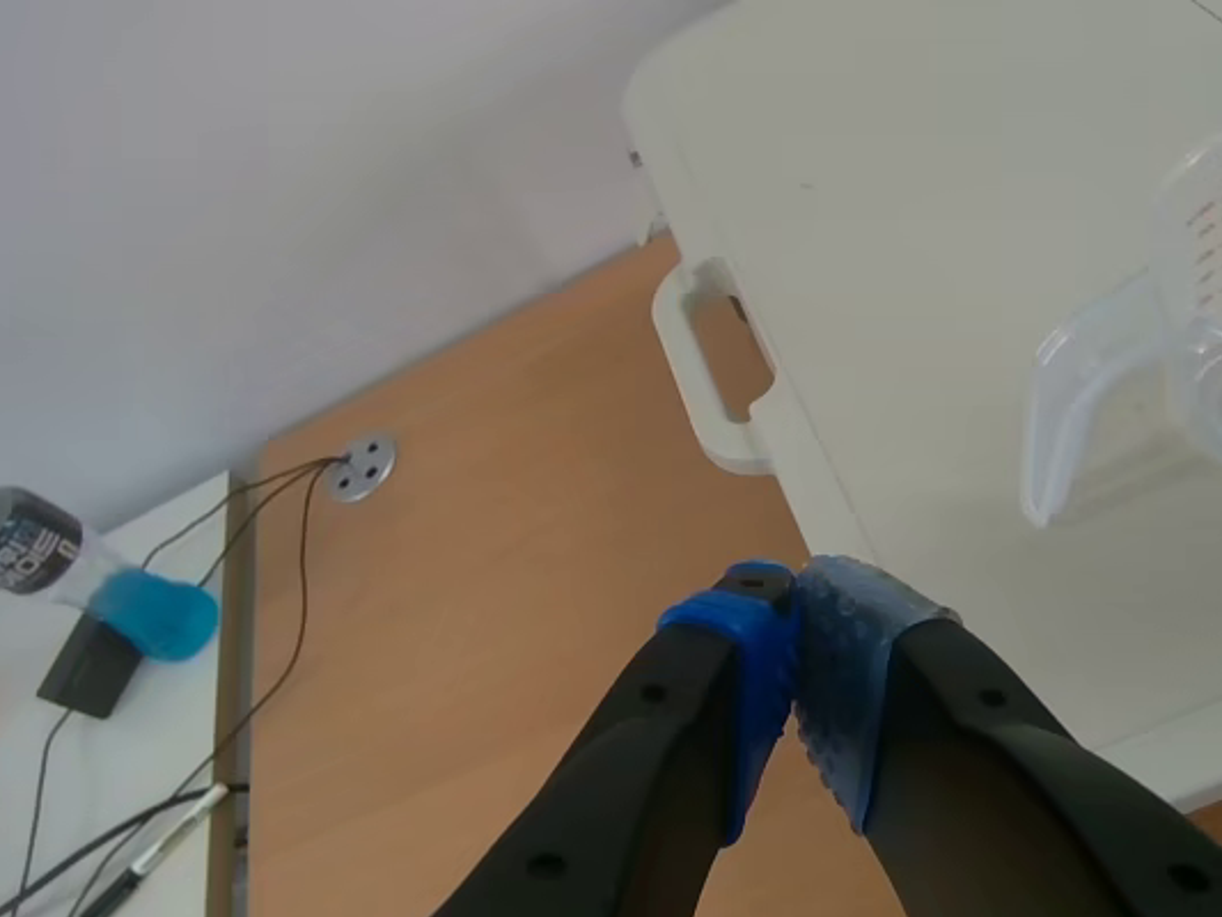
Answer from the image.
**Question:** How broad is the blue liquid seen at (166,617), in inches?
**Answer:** around 2.2in

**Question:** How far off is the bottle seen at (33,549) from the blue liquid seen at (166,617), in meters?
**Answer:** around 0.123m

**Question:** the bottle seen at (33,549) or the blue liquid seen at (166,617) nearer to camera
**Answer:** the bottle

